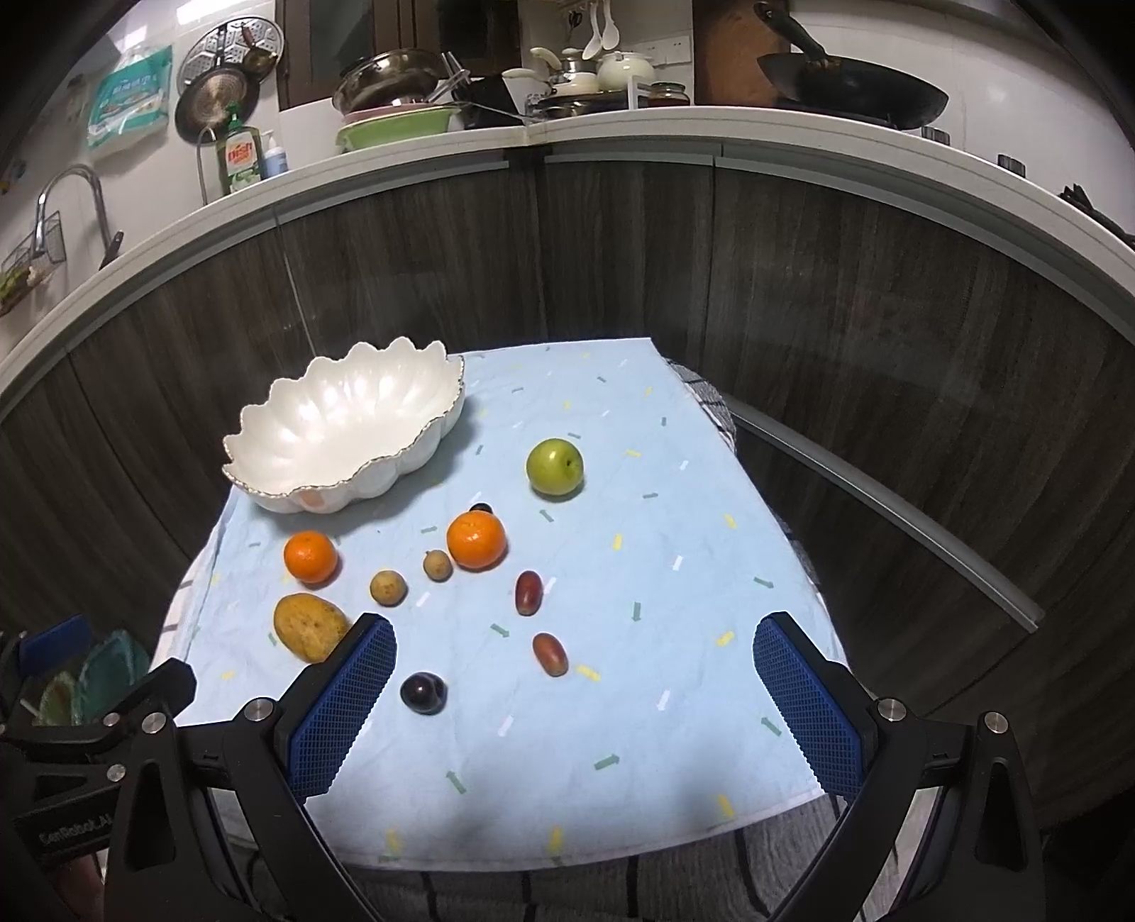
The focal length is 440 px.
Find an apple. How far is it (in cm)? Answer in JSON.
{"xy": [553, 465], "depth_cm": 35.6}
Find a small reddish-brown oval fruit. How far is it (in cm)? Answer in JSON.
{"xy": [530, 590], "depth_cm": 29.4}
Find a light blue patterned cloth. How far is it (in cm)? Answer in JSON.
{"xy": [660, 744], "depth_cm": 21.7}
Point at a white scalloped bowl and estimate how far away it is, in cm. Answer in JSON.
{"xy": [333, 437], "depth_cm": 46.2}
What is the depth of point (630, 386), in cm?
50.4
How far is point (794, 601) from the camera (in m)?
0.28
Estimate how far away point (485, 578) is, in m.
0.32
